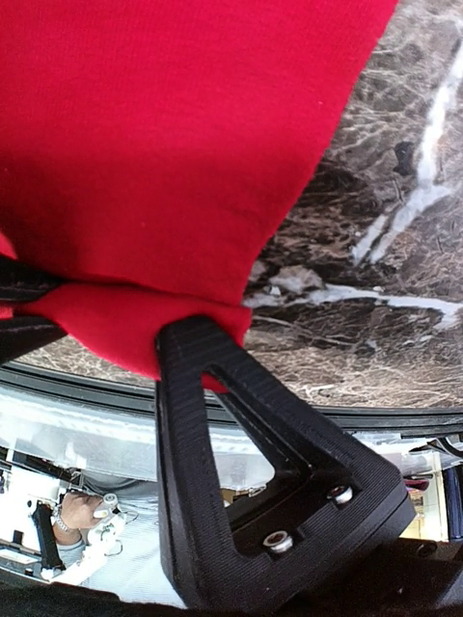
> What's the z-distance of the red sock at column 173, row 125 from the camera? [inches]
2.0
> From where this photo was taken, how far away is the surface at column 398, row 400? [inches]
6.8
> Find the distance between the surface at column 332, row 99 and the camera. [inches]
1.8
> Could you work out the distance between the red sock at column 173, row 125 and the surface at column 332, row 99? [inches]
1.1
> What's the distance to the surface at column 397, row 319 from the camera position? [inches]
4.1
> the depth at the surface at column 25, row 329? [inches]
2.5
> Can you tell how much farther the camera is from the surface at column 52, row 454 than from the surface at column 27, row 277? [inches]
14.3
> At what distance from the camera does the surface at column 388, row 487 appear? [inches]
2.9
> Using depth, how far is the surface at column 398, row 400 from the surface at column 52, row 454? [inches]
19.2
